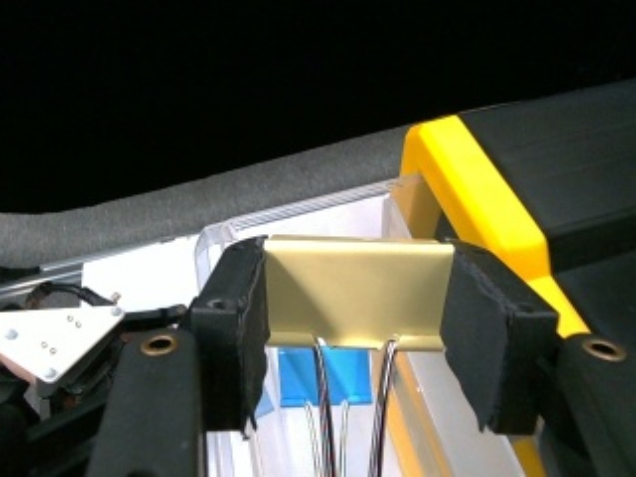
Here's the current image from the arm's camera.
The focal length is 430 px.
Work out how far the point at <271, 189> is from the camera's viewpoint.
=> approximately 131.0 centimetres
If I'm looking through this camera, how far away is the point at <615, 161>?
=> approximately 14.5 centimetres
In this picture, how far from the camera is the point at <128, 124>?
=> approximately 106.1 centimetres
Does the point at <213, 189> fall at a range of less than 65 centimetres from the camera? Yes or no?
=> no
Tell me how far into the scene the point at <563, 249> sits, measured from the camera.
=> approximately 12.9 centimetres
